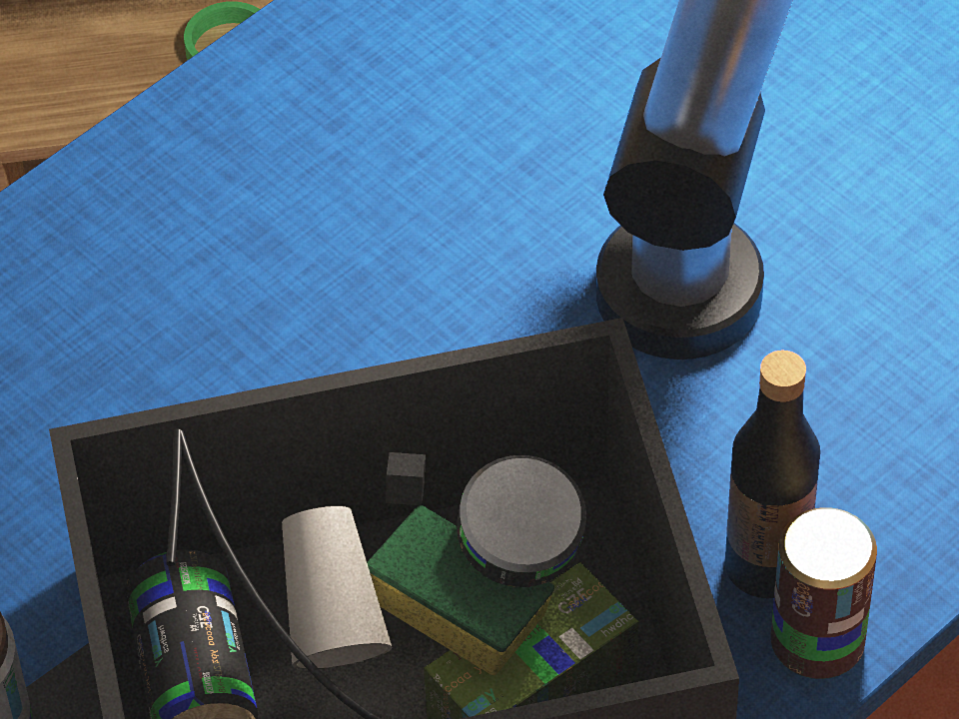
1. Checking: how far is the sponge seen at <453, 593> from my camera right now, in metres?
2.25 m.
2. For this image, determine the depth of the cube seen at <405, 478>. Report lengths in metres.
2.28 m.
3. From the camera's point of view, is the can seen at <822, 592> more than 5 m away?
No.
4. Tell me the distance from the viewpoint to the point at <572, 706>. Report lengths in metres.
2.14 m.
5. How far from the camera would you say the point at <440, 602> is, in metres?
2.24 m.
6. Not the pixel distance, the real one: how far is the can seen at <822, 592> from the sponge seen at <453, 593>, in metres?
0.25 m.
